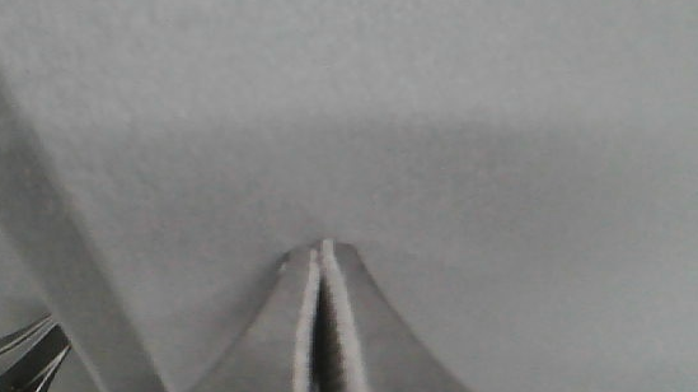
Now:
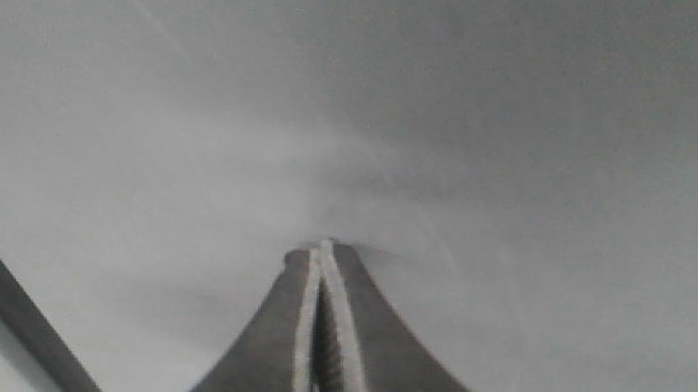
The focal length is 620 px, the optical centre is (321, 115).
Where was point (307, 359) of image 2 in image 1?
on the gripper
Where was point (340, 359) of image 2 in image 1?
on the gripper
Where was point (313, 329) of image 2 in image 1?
on the gripper
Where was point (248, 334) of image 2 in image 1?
on the gripper
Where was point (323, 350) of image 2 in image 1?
on the gripper
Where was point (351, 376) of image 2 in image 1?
on the gripper
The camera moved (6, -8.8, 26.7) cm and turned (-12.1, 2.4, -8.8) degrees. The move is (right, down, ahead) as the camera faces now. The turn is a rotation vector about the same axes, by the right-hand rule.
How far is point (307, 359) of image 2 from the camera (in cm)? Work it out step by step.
Match in image 1: it moves with the camera, so can't triangulate
Depth by eye ≈ 7.8 cm
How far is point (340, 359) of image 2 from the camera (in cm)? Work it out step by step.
Match in image 1: it moves with the camera, so can't triangulate
Depth by eye ≈ 7.9 cm
